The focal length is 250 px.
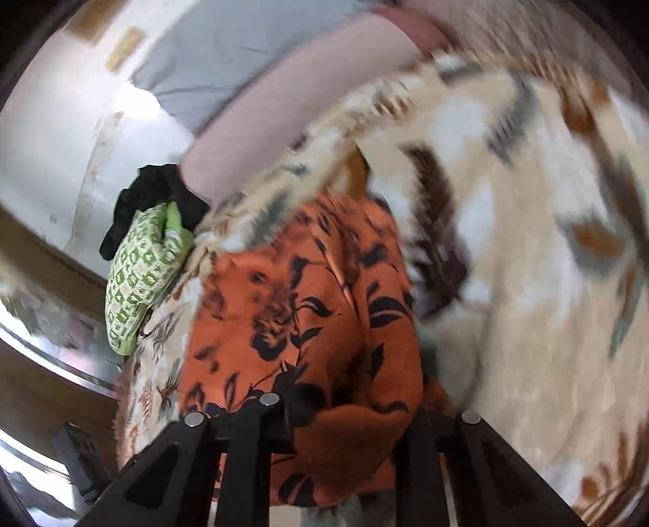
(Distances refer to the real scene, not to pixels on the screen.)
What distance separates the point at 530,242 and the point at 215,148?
1.992ft

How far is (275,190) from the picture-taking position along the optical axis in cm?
41.2

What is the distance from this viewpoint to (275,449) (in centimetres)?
6.6

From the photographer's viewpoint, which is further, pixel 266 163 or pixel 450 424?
pixel 266 163

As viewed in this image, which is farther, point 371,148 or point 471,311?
point 371,148

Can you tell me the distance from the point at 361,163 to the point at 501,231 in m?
0.213

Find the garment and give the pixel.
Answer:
[316,316]

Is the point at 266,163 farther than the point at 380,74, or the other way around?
the point at 266,163

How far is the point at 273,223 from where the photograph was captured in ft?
1.226

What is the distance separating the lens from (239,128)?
1.459ft

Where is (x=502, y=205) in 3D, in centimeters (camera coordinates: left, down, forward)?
(-13.9, -6.5, 15.8)

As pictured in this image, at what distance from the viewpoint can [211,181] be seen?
0.507 m

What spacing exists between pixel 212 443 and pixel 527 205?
0.780 ft

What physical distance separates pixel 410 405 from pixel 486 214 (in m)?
0.168

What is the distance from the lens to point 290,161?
1.438 ft

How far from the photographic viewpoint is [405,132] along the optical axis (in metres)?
0.269

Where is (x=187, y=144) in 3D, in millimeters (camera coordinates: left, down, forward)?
(486, -484, 653)

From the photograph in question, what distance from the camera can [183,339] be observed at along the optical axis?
0.414 m
